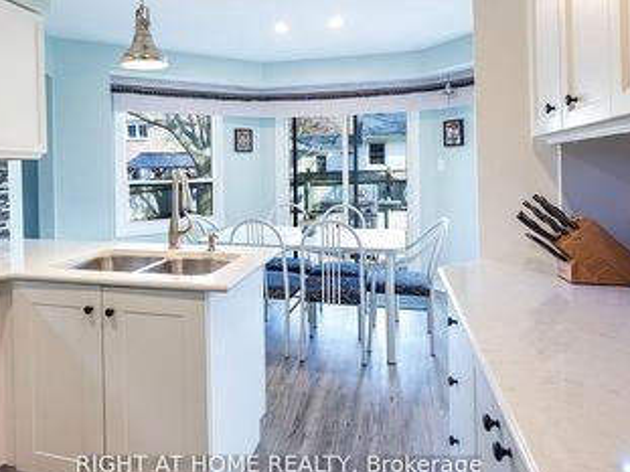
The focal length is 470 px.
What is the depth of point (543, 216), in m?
1.541
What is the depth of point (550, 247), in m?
1.509
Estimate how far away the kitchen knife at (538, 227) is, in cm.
152.9
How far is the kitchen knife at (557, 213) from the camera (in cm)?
152.1
